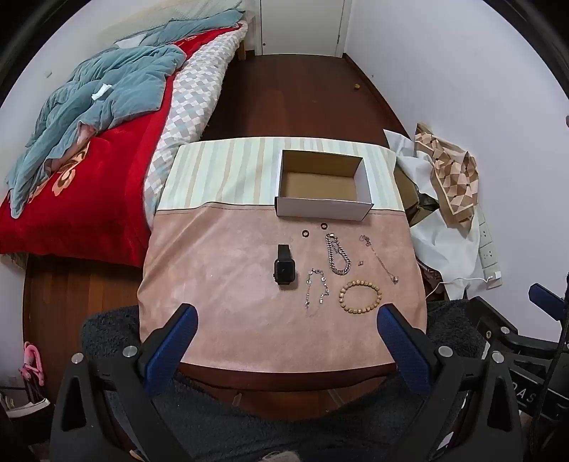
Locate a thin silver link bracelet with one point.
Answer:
[316, 288]

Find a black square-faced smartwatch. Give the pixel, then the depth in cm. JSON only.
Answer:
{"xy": [283, 264], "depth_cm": 35.0}

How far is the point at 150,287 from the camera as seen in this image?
370 millimetres

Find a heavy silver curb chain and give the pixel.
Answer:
[337, 254]

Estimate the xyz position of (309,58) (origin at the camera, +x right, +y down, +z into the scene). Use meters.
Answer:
(0.237, -1.883, 1.658)

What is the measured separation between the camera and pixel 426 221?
777mm

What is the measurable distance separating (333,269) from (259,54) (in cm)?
244.2

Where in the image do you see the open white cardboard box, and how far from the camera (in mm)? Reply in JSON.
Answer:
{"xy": [323, 188], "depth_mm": 467}

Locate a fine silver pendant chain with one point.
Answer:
(380, 259)

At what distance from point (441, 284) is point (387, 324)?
2.793 ft

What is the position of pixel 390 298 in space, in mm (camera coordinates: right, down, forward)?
(203, 112, 382)

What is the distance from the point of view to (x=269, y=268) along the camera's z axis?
15.70 inches

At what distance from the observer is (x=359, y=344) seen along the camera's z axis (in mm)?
350

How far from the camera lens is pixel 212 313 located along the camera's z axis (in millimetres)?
362

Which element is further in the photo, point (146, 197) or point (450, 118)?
point (450, 118)

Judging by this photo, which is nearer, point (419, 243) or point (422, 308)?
point (422, 308)

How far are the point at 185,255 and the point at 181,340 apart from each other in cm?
35.0

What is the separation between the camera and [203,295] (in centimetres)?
37.4

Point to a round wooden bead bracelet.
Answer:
(360, 296)

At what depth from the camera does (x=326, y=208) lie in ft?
1.310

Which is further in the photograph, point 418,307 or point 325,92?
point 325,92

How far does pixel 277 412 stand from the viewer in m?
0.669

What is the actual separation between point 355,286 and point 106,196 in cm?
60.7
